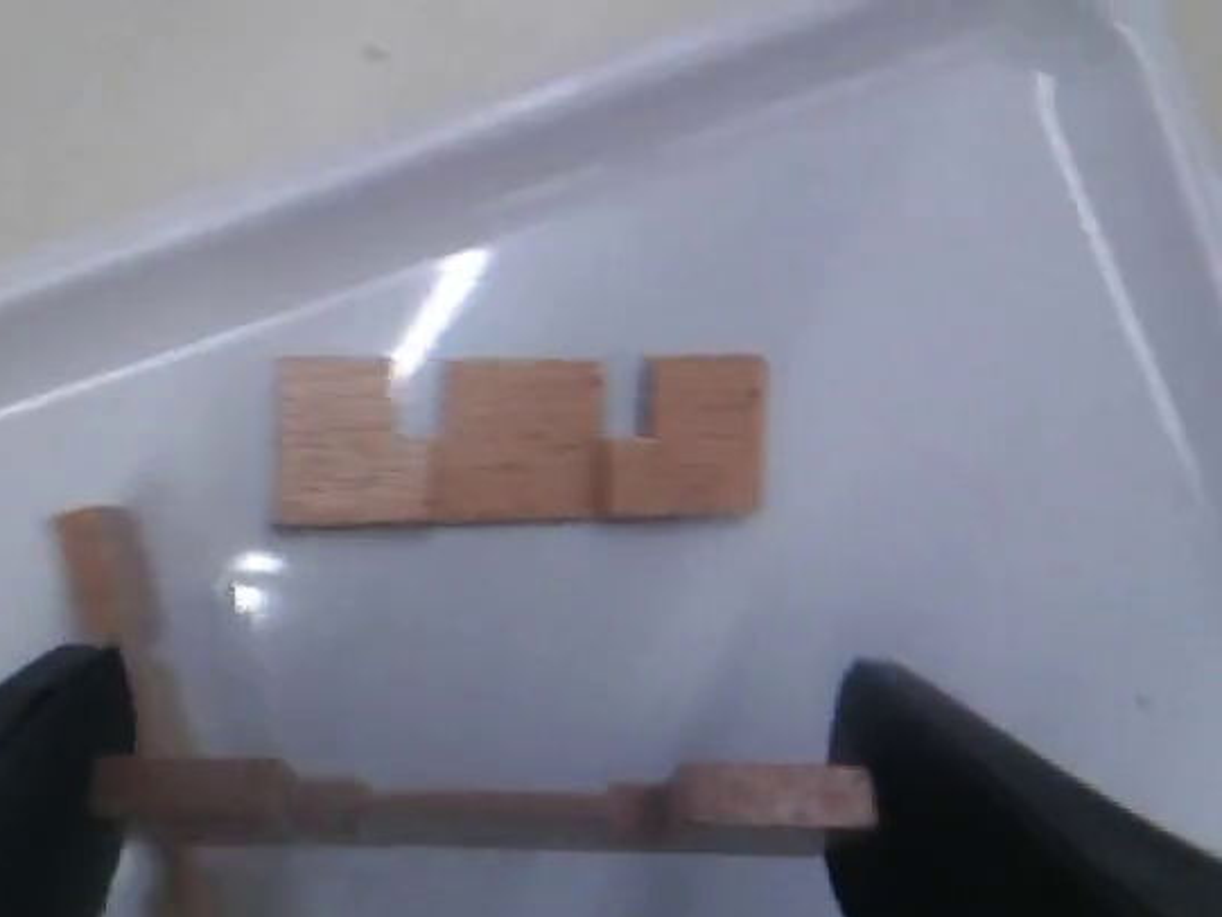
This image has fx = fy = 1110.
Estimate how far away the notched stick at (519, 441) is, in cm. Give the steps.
True span ≈ 7.5 cm
Endpoints: (278, 442), (764, 440)
Span in the image = √((764 - 278)² + (442 - 440)²) = 486 px
Depth = focal length × true span / span in the image = 1110 × 7.5 / 486 = 17.1 cm
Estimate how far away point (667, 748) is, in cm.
17.2
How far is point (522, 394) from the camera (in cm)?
17.0
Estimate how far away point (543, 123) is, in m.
0.17
